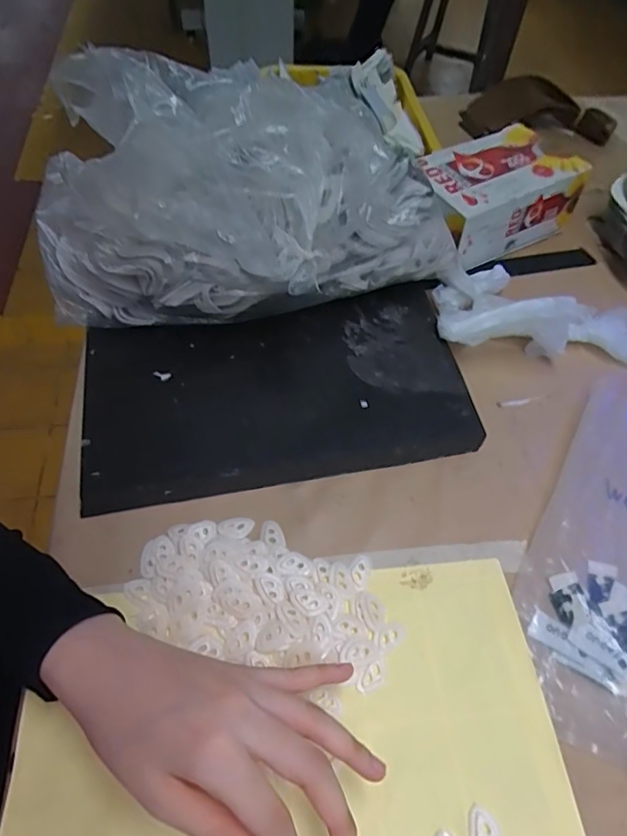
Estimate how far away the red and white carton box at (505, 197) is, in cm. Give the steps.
Edges: (448, 224), (590, 164)
Actual size ≈ 15.9 cm
Size in pixels = sqrt((590 - 448)^2 + (224 - 164)^2) = 154 px
Focal length ≈ 510 px
Distance = focal length * actual size / size in pixels = 510 * 15.9 / 154 = 52.7 cm
